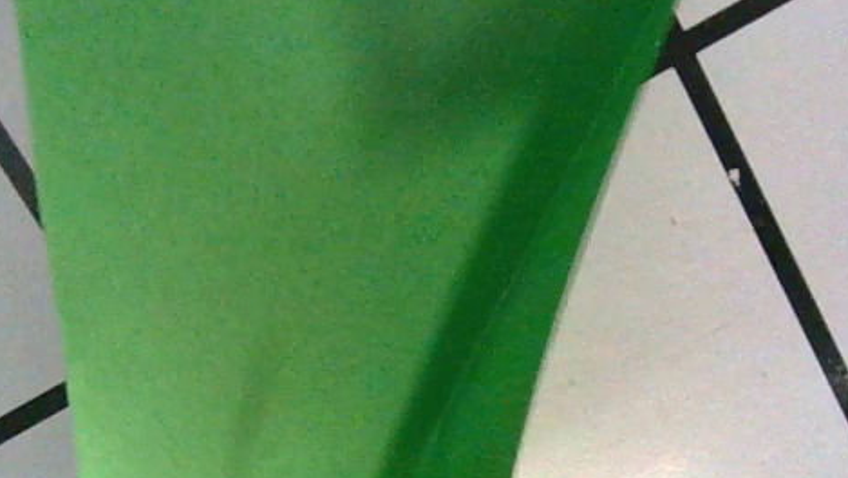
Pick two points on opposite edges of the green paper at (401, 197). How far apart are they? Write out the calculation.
True span ≈ 8.8 cm
Endpoints: (48, 240), (602, 174)
Span in pixels = √((602 - 48)² + (240 - 174)²) = 558 px
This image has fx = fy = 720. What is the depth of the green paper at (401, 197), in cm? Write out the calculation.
Depth = focal length × true span / span in pixels = 720 × 8.8 / 558 = 11.4 cm
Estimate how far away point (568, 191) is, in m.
0.111
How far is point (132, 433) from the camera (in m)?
0.117
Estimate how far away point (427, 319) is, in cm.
11.4
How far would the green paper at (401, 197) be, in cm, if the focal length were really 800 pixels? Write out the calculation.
Depth = focal length × true span / span in pixels = 800 × 8.8 / 558 = 12.6 cm
